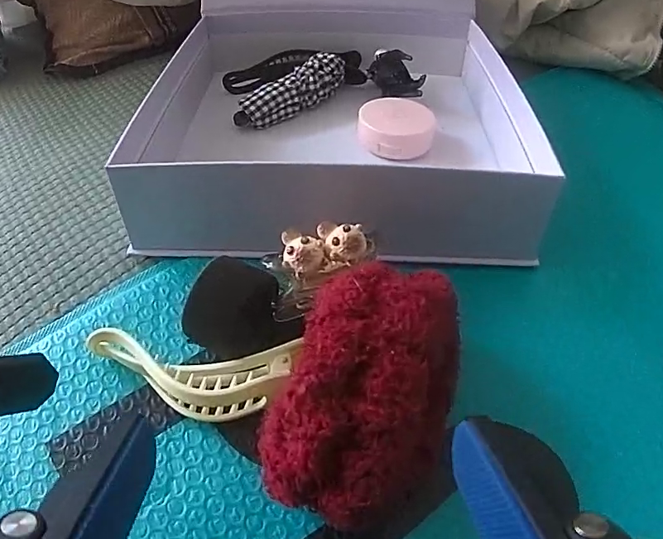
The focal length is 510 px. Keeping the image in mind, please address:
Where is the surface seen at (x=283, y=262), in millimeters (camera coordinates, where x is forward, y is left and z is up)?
(227, 21, 3)

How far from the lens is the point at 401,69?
0.34m

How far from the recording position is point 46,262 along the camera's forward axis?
10.44 inches

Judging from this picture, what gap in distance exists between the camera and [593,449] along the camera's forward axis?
0.651ft

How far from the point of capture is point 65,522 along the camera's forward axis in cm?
7.0

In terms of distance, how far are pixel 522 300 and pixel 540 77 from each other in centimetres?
27.4

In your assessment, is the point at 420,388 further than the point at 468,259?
No

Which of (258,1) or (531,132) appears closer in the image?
(531,132)

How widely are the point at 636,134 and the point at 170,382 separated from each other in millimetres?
406

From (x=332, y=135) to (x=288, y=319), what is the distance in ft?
0.53

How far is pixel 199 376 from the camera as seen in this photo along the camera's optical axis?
20.0 cm

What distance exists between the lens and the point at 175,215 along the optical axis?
245 millimetres

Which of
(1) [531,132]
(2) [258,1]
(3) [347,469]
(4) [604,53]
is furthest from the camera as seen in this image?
(4) [604,53]

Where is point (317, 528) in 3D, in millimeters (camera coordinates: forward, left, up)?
(178, 4, -100)

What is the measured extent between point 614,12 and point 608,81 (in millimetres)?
74

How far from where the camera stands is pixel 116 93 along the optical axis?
40.0 cm

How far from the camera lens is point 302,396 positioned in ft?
0.51

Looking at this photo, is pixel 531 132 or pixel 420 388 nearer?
pixel 420 388

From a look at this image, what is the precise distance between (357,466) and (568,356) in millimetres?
138

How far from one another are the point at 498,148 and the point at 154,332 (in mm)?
242

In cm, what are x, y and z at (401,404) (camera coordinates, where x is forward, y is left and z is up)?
(15.5, -2.2, -4.2)

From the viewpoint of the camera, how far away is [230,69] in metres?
0.41

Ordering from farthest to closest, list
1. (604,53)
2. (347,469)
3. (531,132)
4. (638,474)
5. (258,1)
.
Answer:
(604,53)
(258,1)
(531,132)
(638,474)
(347,469)
